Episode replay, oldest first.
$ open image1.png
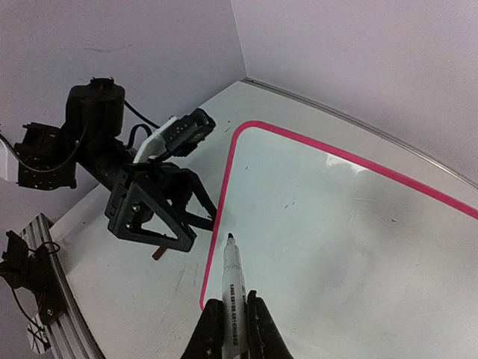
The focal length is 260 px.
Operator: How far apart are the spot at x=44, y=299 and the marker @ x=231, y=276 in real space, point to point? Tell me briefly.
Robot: Best guess: 52.0 centimeters.
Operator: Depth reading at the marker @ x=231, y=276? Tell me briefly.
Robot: 10.4 centimeters from the camera.
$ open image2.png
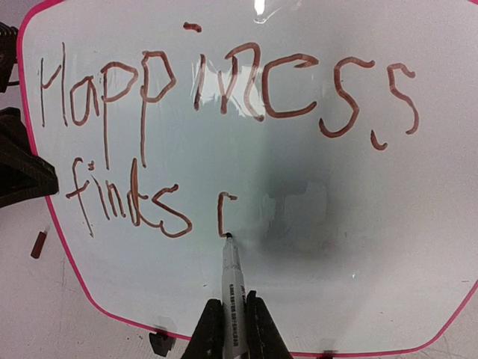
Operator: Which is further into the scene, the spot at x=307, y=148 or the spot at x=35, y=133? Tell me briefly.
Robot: It's the spot at x=35, y=133.
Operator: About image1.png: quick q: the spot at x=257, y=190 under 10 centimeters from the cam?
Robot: No.
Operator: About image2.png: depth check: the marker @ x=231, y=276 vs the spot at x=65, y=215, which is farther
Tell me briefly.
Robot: The spot at x=65, y=215 is the farther one.
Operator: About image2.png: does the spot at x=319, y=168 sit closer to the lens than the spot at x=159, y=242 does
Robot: Yes.
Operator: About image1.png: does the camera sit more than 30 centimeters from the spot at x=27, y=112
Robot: Yes.
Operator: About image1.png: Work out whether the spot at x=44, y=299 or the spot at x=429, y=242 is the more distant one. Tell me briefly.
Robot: I'd go with the spot at x=44, y=299.
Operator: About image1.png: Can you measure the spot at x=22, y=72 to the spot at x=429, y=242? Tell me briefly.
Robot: About 67.2 centimeters apart.
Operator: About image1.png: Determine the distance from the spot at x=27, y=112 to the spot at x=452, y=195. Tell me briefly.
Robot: 89.8 centimeters
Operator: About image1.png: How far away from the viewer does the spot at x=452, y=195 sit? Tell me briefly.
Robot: Its depth is about 38.4 centimeters.
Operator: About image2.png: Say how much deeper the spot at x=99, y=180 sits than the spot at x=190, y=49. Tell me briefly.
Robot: 4.4 centimeters more distance.
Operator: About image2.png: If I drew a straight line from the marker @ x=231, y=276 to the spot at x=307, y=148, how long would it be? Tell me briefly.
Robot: The distance is about 7.0 centimeters.
